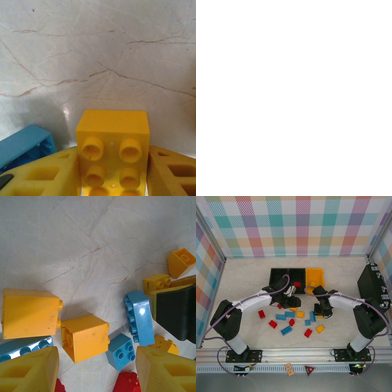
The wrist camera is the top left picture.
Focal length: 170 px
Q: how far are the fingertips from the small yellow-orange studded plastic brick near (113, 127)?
2.6 cm away.
